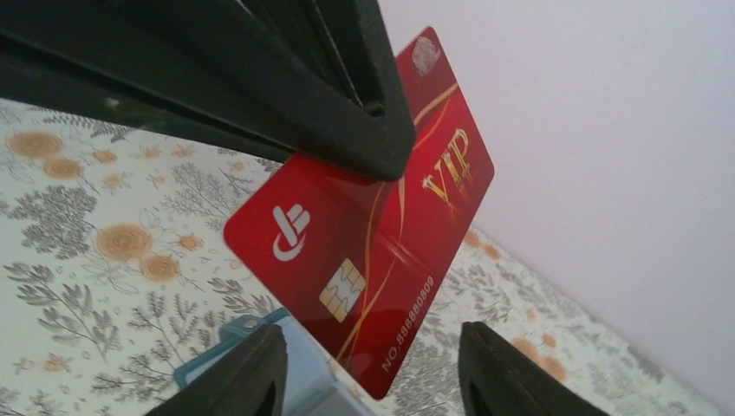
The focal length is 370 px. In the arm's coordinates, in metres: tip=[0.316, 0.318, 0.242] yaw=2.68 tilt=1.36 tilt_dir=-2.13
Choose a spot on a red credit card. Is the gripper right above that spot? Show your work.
Red credit card: pixel (345, 240)
Spot straight below the gripper: (376, 343)
Error right in the picture ≈ -0.019 m
Error up in the picture ≈ 0.003 m
Picture right, in the arm's axes = (cos(yaw), sin(yaw)) = (cos(2.68), sin(2.68)) = (-0.895, 0.445)
Picture up, in the arm's axes = (-sin(yaw), cos(yaw)) = (-0.445, -0.895)
Move = error right × picture right + error up × picture up = -0.019 × (-0.895, 0.445) + 0.003 × (-0.445, -0.895) = (0.016, -0.011) m
Target = tip + move = (0.316, 0.318) + (0.016, -0.011) = (0.332, 0.307) m
Distance to move = √(0.016² + (-0.011)²) = 0.019 m
Lined up (within 0.02 m)? 0.019 < 0.02, so yes
